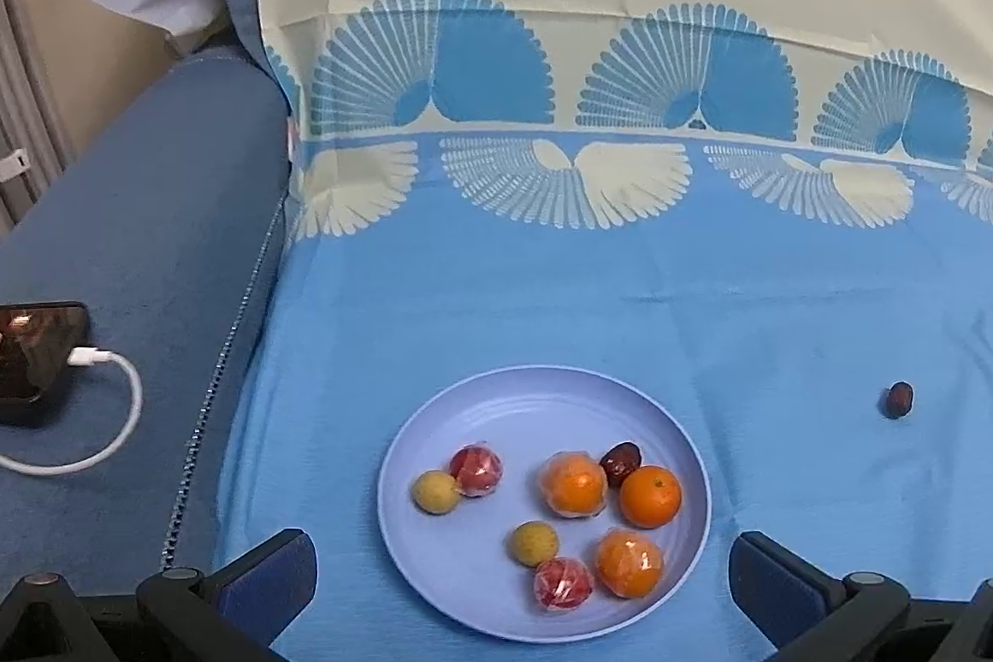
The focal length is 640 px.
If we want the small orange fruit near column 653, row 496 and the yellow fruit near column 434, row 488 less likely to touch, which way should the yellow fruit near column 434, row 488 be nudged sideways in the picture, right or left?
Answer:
left
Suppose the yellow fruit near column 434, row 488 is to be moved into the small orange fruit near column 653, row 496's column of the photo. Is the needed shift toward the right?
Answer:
yes
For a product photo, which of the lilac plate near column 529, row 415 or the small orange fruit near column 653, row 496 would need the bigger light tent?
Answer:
the lilac plate
